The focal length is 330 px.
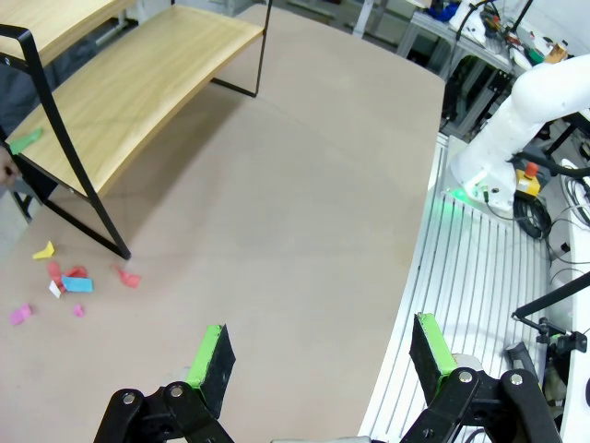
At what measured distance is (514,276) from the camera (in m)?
0.743

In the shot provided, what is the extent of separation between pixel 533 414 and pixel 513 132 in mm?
780

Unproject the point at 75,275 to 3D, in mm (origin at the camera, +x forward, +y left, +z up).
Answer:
(413, 327, -71)

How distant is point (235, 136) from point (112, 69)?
9.96 inches

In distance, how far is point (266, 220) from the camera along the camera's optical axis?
20.35 inches

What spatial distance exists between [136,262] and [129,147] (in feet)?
0.591

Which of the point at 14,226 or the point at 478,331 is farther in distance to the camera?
the point at 14,226

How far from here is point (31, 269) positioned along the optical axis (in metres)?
0.399

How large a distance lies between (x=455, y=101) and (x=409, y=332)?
78.22 inches

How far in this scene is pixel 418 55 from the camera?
7.649 ft

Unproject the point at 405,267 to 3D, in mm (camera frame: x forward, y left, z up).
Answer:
(523, -175, -65)

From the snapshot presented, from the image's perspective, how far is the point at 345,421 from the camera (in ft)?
1.298

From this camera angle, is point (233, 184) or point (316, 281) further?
point (233, 184)

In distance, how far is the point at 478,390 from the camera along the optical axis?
88 millimetres

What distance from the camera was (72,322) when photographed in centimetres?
38.2

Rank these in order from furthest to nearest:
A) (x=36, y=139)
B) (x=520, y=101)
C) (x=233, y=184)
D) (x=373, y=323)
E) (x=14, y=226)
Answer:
(x=14, y=226), (x=520, y=101), (x=233, y=184), (x=373, y=323), (x=36, y=139)

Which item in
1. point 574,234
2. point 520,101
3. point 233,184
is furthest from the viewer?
point 574,234

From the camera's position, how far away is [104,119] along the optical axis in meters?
0.354

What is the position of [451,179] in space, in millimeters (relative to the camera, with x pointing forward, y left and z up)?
(835, -415, 128)

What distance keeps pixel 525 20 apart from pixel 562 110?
10.717 ft

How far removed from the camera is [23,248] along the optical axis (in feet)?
1.340

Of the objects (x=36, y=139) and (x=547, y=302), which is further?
(x=547, y=302)

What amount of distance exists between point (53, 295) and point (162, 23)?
1.557 feet
